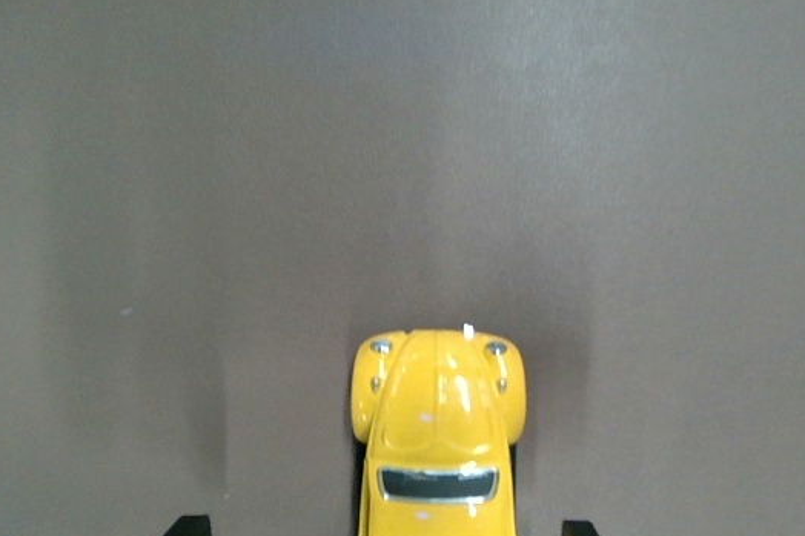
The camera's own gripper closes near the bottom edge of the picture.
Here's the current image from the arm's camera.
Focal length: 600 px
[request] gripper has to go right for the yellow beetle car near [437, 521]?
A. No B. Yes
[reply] B
